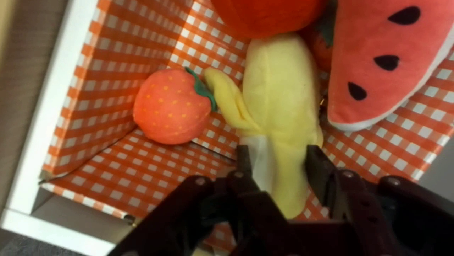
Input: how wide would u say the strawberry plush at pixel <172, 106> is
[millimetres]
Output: 54
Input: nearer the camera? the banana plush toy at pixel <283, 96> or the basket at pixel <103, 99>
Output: basket
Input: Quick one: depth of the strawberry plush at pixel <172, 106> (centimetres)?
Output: 17.0
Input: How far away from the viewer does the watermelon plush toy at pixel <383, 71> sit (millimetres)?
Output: 132
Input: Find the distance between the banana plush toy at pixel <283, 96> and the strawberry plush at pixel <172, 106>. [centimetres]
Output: 7.2
